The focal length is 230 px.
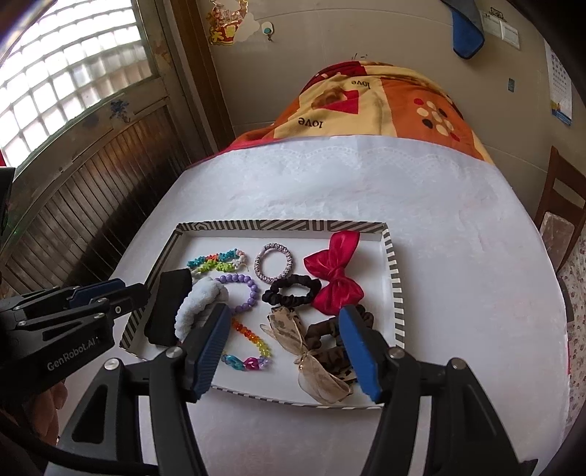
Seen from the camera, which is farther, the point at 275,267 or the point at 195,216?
the point at 195,216

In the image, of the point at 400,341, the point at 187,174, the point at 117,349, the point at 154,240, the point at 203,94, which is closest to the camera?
the point at 400,341

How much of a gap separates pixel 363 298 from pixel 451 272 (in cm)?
14.2

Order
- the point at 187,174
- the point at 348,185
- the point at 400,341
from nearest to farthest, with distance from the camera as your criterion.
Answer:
the point at 400,341 < the point at 348,185 < the point at 187,174

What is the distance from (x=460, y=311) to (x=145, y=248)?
1.728 feet

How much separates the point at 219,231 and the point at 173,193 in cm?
22.4

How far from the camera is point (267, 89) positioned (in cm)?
62.2

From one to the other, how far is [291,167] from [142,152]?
41.8 cm

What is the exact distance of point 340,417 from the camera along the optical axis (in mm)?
173

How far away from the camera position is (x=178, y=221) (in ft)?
1.347

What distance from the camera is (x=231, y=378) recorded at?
216 mm

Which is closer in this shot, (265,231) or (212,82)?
(265,231)

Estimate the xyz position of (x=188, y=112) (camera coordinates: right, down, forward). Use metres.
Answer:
(-0.312, -0.452, 0.591)

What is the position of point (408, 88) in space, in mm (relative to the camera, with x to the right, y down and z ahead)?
(342, -440, 416)

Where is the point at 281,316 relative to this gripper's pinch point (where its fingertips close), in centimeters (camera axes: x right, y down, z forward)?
(-0.2, 3.1, 9.4)

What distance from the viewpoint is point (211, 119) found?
0.667 m

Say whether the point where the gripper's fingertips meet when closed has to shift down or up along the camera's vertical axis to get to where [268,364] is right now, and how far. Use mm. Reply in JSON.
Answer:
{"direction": "down", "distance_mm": 89}

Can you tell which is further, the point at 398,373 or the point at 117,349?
the point at 117,349

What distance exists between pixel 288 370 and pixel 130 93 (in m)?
0.675

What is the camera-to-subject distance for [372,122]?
0.381 metres

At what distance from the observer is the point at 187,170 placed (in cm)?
52.0

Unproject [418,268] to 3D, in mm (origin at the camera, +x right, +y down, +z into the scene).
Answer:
(184, 25, 265)

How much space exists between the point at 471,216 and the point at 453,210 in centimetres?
4.0

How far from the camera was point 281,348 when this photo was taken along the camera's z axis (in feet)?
0.765

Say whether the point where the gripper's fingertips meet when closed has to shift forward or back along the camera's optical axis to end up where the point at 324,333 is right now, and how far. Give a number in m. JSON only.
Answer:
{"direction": "forward", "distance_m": 0.089}

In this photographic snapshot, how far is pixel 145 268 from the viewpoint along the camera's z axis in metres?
0.347

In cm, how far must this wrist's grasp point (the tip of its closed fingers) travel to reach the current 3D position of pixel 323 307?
13.0
